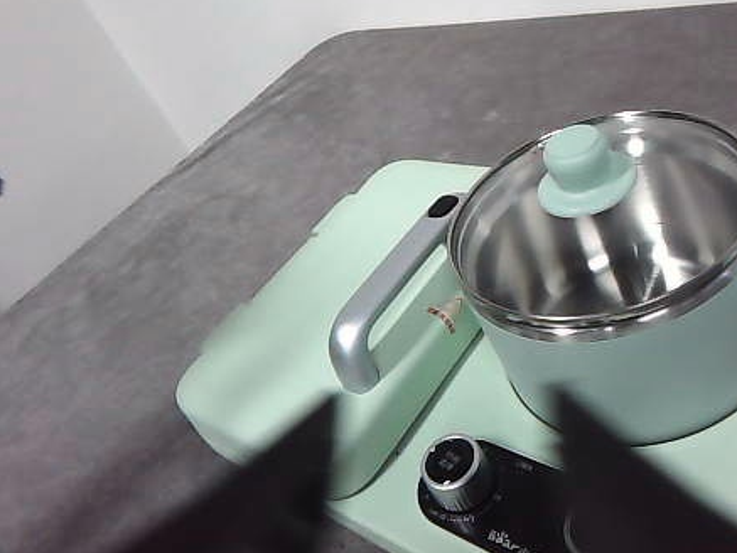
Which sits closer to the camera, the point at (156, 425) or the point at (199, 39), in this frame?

The point at (156, 425) is nearer the lens.

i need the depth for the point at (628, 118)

15.8 in from the camera.

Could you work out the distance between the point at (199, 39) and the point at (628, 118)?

I'd say 44.3 in.

